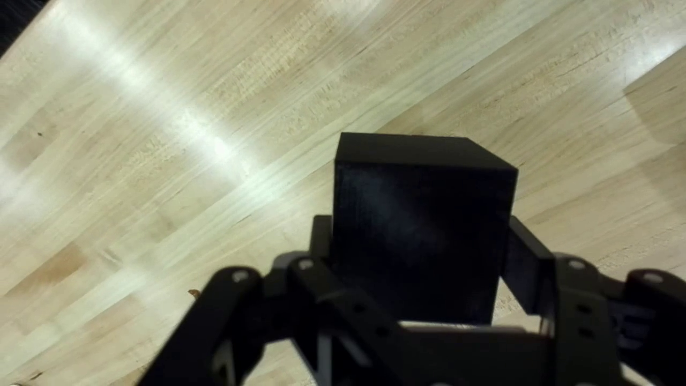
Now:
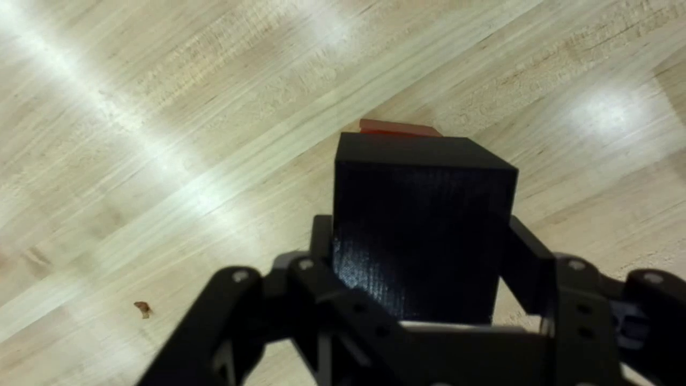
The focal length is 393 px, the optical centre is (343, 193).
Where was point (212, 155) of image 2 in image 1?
[241, 174]
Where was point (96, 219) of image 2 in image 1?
[153, 226]
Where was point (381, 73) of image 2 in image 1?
[379, 102]
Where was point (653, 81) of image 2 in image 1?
[623, 100]
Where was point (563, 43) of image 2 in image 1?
[538, 71]
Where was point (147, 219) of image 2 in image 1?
[193, 226]
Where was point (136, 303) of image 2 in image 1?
[190, 291]
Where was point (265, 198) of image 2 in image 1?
[287, 207]
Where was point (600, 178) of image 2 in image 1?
[576, 185]
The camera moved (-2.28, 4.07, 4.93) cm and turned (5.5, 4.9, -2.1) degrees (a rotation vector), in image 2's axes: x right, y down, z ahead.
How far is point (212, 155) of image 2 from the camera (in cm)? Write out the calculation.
Match in image 1: (241, 174)
Lens distortion: small
Corrected for the turn = (241, 174) rotated by (-5.5, -4.9, 2.1) degrees = (204, 207)
Disparity in y = 207 - 155 = 52 px
Pixels from centre = 207 - 193 = 14 px
Depth = (focal length × move down - pixels from centre × move ahead) / disparity = (393 × 4.07 - 14 × 4.93) / 52 = (1599.51 - 69.02) / 52 = 1530.49 / 52 = 29.4 cm
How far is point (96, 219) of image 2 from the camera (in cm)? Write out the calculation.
Match in image 1: (153, 226)
Lens distortion: small
Corrected for the turn = (153, 226) rotated by (-5.5, -4.9, 2.1) degrees = (105, 259)
Disparity in y = 259 - 219 = 40 px
Pixels from centre = 259 - 193 = 66 px
Depth = (focal length × move down - pixels from centre × move ahead) / disparity = (393 × 4.07 - 66 × 4.93) / 40 = (1599.51 - 325.38) / 40 = 1274.13 / 40 = 31.9 cm
